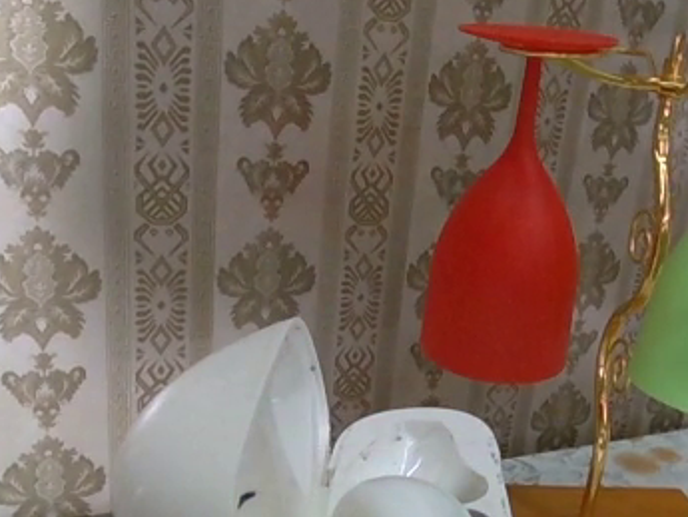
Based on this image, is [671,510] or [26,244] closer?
[26,244]

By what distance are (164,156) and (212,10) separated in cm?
9.0

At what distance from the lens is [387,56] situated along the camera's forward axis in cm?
53.1

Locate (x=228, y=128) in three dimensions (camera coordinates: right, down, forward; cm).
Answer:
(-7.1, -7.9, 50.3)

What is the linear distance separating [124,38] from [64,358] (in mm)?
196

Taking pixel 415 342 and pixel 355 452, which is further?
pixel 415 342

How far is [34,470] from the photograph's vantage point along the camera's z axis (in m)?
0.509

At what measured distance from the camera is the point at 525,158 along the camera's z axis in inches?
15.23

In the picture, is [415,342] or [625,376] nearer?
[415,342]

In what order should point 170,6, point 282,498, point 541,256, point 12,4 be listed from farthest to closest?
point 170,6, point 12,4, point 541,256, point 282,498

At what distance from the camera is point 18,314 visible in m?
0.483

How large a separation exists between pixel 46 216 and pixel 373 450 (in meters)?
0.428

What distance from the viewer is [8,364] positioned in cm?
48.7

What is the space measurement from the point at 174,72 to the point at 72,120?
0.065 m

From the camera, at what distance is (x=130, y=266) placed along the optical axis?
19.71 inches

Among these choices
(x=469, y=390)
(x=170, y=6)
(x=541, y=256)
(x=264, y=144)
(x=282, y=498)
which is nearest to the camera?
(x=282, y=498)

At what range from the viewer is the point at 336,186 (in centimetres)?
54.1

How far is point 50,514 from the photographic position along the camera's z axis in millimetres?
521

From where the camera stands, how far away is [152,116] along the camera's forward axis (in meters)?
0.484

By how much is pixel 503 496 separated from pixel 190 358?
0.468m

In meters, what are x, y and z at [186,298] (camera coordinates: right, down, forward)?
(-0.102, 0.027, 0.520)

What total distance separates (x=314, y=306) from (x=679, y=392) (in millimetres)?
275

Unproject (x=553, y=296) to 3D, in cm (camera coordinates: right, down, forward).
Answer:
(10.6, 1.9, 38.5)
